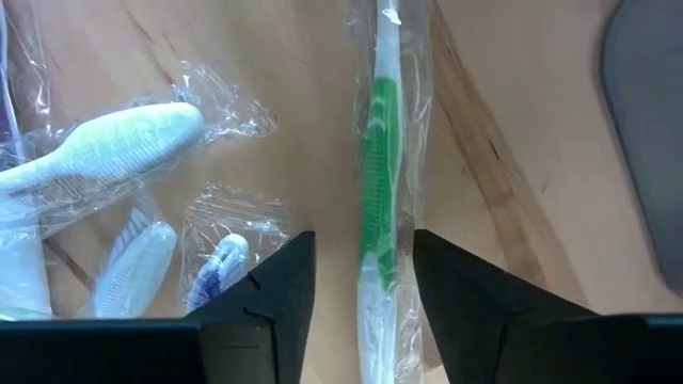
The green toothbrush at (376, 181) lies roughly 2.5 cm from the fingertips.
